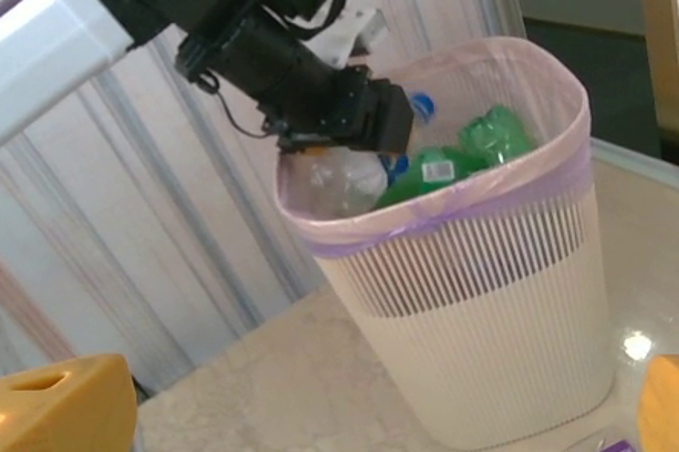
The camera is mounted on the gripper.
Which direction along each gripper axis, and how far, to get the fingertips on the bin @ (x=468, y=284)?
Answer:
right 5.9 cm / down 20.2 cm / forward 28.6 cm
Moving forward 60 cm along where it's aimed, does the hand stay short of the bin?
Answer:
nope
